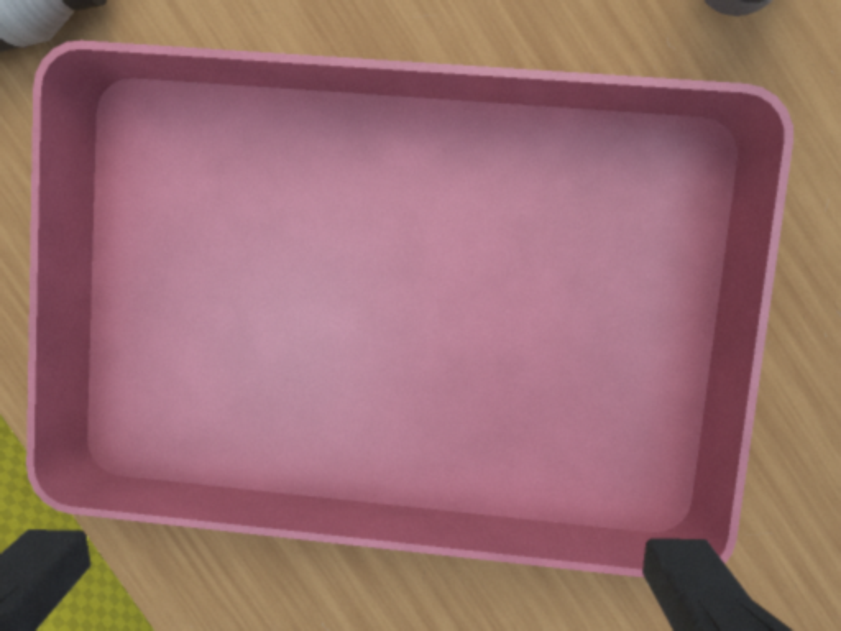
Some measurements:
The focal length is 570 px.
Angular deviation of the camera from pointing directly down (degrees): 6
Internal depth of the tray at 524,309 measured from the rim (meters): 0.041
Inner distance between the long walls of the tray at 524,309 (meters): 0.219
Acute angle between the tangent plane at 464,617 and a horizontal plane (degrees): 0
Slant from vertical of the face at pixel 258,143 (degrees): 90
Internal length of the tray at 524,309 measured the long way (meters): 0.336
